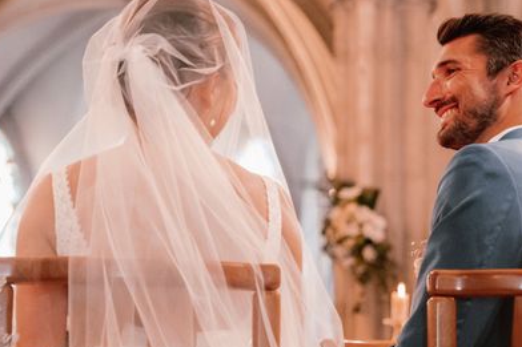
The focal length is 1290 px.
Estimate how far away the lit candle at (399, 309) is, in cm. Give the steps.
Endpoints: (399, 282), (397, 334)
Actual size ≈ 26.8 cm
Size in pixels = √((399 − 397)² + (334 − 282)²) = 52 px
Depth = focal length × actual size / size in pixels = 1290 × 26.8 / 52 = 664.8 cm
